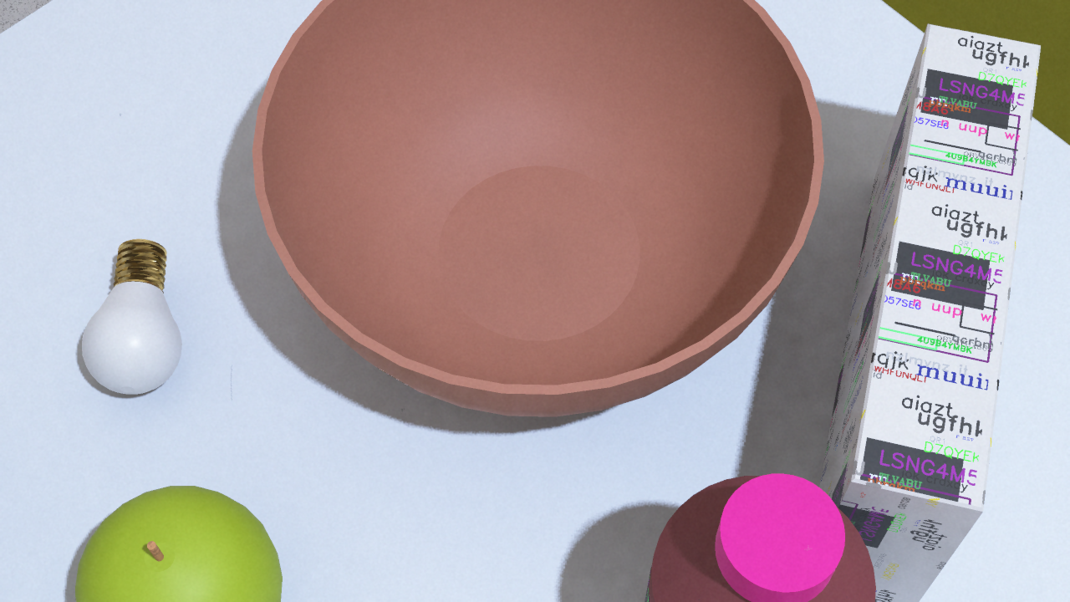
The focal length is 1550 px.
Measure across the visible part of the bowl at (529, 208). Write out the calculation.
Physical span ≈ 16.9 cm
Endpoints: (260, 208), (816, 208)
Span in pixels = 816 - 260 = 556 px
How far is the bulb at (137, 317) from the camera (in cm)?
49.8
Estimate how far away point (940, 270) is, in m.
0.440
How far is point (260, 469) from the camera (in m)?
0.512
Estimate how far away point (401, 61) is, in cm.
54.3
